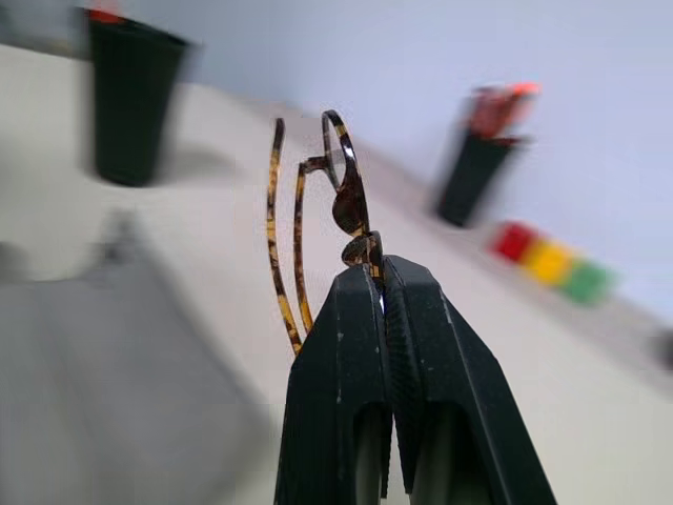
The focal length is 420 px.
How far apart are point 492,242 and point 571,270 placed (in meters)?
0.10

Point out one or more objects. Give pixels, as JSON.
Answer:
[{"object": "glasses", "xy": [343, 196]}]

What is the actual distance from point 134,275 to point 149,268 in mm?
11

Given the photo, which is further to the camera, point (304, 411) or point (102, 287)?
point (102, 287)

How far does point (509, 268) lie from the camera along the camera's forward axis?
0.48 metres

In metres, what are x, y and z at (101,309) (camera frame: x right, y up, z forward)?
(-0.113, -0.028, 0.199)

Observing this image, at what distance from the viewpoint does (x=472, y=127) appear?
1.648 feet

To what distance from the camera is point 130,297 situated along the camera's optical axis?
0.21 m

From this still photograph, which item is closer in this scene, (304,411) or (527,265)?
(304,411)

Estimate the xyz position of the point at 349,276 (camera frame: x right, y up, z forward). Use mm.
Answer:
(3, -5, 84)

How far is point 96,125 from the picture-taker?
318mm

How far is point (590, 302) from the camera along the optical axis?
0.48m

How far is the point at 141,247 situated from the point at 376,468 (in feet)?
0.78

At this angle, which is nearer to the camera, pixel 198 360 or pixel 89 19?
pixel 198 360

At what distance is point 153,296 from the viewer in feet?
0.72

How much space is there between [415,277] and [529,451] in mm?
35

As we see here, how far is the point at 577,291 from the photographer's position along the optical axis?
469mm

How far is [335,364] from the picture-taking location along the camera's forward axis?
0.06 metres
